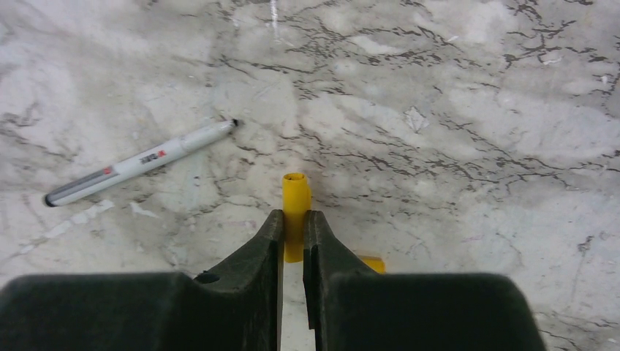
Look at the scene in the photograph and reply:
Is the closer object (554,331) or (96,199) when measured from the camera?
(554,331)

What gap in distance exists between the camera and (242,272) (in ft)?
0.251

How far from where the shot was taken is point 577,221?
0.143 meters

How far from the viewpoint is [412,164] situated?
0.148 meters

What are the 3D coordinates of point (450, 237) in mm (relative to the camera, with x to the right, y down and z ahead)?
(68, 29, 156)

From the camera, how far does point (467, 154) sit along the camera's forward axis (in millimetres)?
142

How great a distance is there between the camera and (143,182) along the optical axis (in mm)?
176

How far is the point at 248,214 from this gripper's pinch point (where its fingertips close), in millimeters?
36

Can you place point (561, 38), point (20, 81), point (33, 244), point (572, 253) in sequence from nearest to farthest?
1. point (561, 38)
2. point (572, 253)
3. point (20, 81)
4. point (33, 244)

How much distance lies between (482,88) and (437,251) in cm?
8.0

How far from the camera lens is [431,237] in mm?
158

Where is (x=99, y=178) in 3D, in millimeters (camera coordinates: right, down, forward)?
(-114, 0, 169)

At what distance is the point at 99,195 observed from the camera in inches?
7.26

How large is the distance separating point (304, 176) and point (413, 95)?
6.0 cm

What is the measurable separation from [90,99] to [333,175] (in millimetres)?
134

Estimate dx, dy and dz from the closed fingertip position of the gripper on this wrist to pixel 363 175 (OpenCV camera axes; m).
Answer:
(0.031, -0.020, 0.004)

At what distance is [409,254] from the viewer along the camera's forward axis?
0.163 metres

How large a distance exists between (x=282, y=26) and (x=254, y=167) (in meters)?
0.067

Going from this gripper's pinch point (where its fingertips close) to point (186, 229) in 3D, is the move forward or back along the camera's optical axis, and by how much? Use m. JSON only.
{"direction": "forward", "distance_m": 0.032}

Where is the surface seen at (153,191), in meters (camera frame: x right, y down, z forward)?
(-0.089, 0.008, 0.177)

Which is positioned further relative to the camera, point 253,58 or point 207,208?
point 207,208

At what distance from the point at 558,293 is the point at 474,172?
0.078 meters

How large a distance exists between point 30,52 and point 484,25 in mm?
218

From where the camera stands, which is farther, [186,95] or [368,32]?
[186,95]

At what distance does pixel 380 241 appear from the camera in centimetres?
16.3

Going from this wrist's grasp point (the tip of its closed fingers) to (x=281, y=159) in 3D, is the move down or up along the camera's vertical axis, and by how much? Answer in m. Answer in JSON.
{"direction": "up", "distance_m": 0.027}

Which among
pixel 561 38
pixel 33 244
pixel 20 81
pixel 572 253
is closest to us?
pixel 561 38
